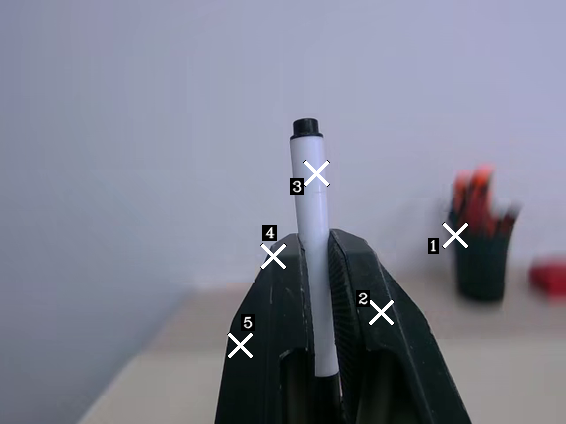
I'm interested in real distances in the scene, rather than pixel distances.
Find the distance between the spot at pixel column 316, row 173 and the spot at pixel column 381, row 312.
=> Measured point to point, the spot at pixel column 316, row 173 and the spot at pixel column 381, row 312 are 45 mm apart.
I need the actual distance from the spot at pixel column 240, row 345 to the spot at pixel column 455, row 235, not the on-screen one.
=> The spot at pixel column 455, row 235 lies at a distance from the spot at pixel column 240, row 345 of about 504 mm.
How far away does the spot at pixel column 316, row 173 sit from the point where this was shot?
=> The depth of the spot at pixel column 316, row 173 is 97 mm.
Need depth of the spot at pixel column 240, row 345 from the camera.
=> The scene depth at the spot at pixel column 240, row 345 is 62 mm.
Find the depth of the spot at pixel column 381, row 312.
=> In camera coordinates, the spot at pixel column 381, row 312 has a depth of 63 mm.
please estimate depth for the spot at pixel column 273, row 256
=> The picture puts the spot at pixel column 273, row 256 at a depth of 82 mm.
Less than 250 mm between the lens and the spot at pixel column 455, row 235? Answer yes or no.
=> No.
